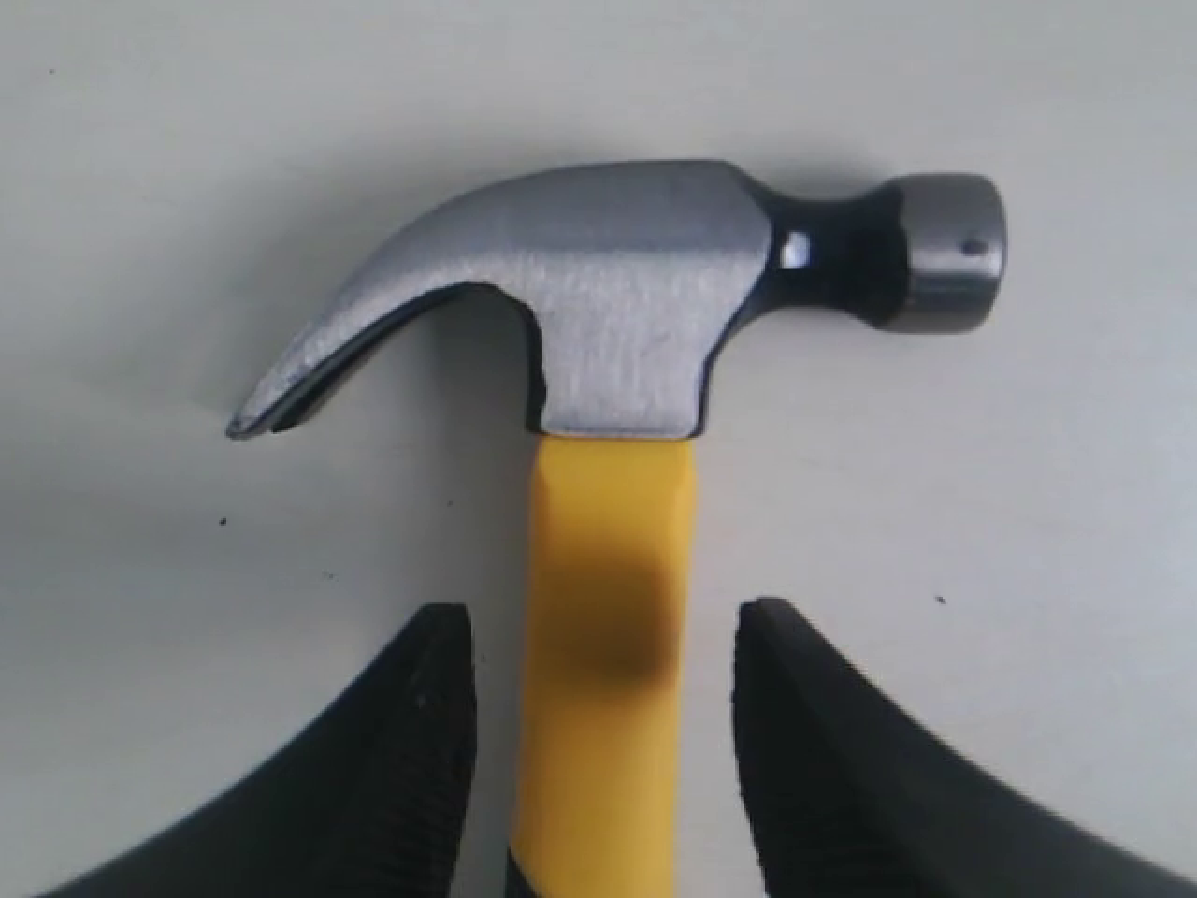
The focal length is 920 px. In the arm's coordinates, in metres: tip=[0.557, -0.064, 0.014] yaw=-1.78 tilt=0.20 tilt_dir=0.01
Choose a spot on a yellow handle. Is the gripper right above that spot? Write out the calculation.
Yellow handle: at (608, 637)
Going straight down, the gripper lands at: (608, 654)
Gap right in the picture ≈ 0.001 m
Gap up in the picture ≈ 0.002 m
Picture right, in the arm's axes = (cos(yaw), sin(yaw)) = (cos(-1.78), sin(-1.78)) = (-0.208, -0.978)
Picture up, in the arm's axes = (-sin(yaw), cos(yaw)) = (0.978, -0.208)
Move = gap right × picture right + gap up × picture up = 0.001 × (-0.208, -0.978) + 0.002 × (0.978, -0.208) = (0.002, -0.001) m
Goal = tip + move = (0.557, -0.064) + (0.002, -0.001) = (0.559, -0.065) m
Distance to move = √(0.002² + (-0.001)²) = 0.002 m
Lined up (within 0.02 m)? 0.002 < 0.02, so yes
